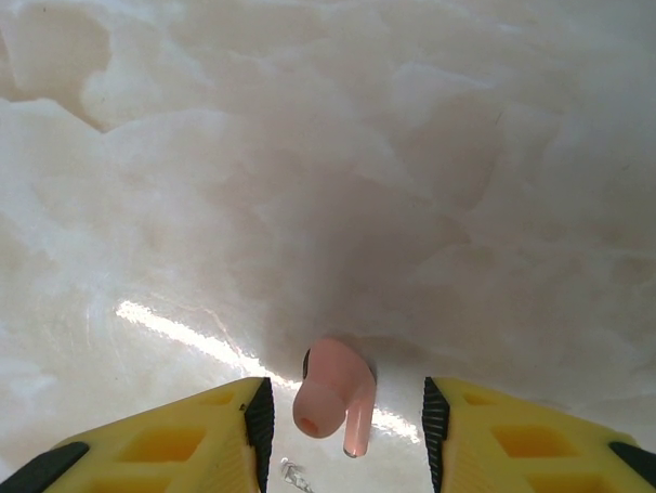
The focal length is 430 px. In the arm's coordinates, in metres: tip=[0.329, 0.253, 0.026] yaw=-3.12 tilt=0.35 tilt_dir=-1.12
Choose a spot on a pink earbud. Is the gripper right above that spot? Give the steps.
Pink earbud: at (338, 389)
Going straight down, the gripper lands at: (352, 387)
Gap right in the image ≈ -0.003 m
Gap up in the image ≈ 0.000 m
Image right, in the arm's axes = (cos(yaw), sin(yaw)) = (cos(-3.12), sin(-3.12)) = (-1.000, -0.022)
Image up, in the arm's axes = (-sin(yaw), cos(yaw)) = (0.022, -1.000)
Move = gap right × image right + gap up × image up = -0.003 × (-1.000, -0.022) + 0.000 × (0.022, -1.000) = (0.003, 0.000) m
Target = tip + move = (0.329, 0.253) + (0.003, 0.000) = (0.332, 0.253) m
Length of the move = √(0.003² + 0.000²) = 0.003 m
Lined up (within 0.02 m)? 0.003 < 0.02, so yes
